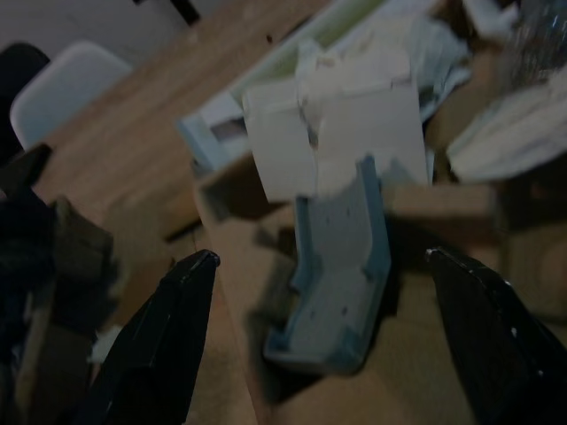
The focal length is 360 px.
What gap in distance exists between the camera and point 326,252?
0.455ft

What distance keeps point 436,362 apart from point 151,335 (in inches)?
3.05

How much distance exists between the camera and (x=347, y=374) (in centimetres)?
11.0

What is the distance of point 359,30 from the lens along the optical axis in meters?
0.208

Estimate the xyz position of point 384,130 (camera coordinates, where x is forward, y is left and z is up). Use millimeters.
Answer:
(135, -36, 29)

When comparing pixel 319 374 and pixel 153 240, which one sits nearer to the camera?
pixel 319 374

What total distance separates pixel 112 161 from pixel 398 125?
0.360 m

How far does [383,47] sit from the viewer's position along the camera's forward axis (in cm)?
14.4

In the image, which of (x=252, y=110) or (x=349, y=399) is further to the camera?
(x=252, y=110)

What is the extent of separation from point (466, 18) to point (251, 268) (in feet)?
0.529

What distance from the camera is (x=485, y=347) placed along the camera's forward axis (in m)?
0.075

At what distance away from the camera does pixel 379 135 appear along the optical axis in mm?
136

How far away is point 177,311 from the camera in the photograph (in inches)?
2.98

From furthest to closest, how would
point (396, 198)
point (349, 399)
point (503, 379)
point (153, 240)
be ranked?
point (153, 240), point (396, 198), point (349, 399), point (503, 379)

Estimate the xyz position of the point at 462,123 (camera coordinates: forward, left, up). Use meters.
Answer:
(0.154, -0.075, 0.037)

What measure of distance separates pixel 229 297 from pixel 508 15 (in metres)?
0.176

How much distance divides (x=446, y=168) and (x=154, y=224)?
229 mm

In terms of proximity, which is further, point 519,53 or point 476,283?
point 519,53

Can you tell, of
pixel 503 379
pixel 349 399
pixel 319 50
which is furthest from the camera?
pixel 319 50

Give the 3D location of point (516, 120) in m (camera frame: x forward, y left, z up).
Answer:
(0.123, -0.079, 0.030)

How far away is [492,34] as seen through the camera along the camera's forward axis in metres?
0.159

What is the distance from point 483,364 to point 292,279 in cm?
7.8

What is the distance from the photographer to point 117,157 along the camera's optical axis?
0.401 metres
